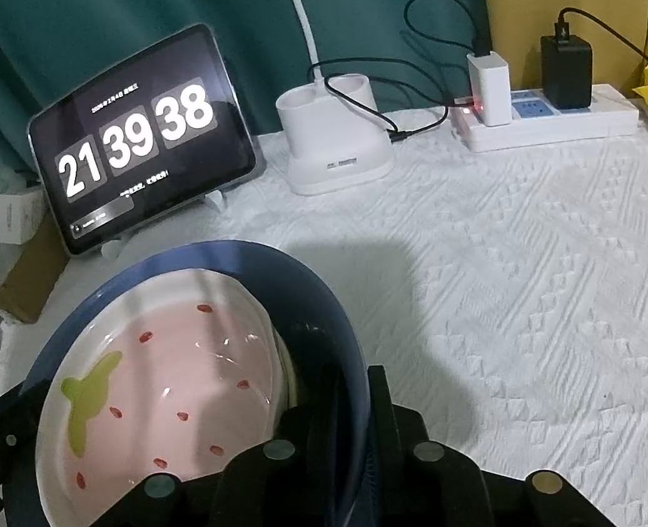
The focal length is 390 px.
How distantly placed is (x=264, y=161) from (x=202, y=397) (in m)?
0.283

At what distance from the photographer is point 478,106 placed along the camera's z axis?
0.310m

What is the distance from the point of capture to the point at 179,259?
0.543ft

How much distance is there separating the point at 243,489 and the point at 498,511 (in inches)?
2.01

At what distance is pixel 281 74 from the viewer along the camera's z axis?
384 mm

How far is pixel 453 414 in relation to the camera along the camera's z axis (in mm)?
180

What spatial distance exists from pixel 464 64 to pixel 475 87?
0.075 meters

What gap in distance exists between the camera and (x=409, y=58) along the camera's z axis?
1.155 feet

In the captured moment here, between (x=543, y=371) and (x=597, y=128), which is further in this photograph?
(x=597, y=128)

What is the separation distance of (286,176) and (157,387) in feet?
0.860

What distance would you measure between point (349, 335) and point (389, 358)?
115mm

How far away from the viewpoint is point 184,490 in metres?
0.067

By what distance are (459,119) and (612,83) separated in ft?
0.641

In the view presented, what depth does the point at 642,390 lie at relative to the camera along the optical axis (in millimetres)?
145

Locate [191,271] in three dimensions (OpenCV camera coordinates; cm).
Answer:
(-5.4, 0.3, 14.9)

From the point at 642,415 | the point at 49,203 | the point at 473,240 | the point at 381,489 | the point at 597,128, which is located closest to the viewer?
the point at 381,489

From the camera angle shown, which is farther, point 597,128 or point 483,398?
point 597,128

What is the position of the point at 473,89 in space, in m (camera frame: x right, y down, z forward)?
(0.135, -0.161, 0.309)

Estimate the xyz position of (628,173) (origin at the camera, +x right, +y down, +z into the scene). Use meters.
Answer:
(0.259, -0.080, 0.246)

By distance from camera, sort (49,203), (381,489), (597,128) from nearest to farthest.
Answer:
1. (381,489)
2. (597,128)
3. (49,203)

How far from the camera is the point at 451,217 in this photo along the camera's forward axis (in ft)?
0.907

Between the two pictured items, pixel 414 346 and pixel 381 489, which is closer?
pixel 381 489

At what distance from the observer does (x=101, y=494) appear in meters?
0.123
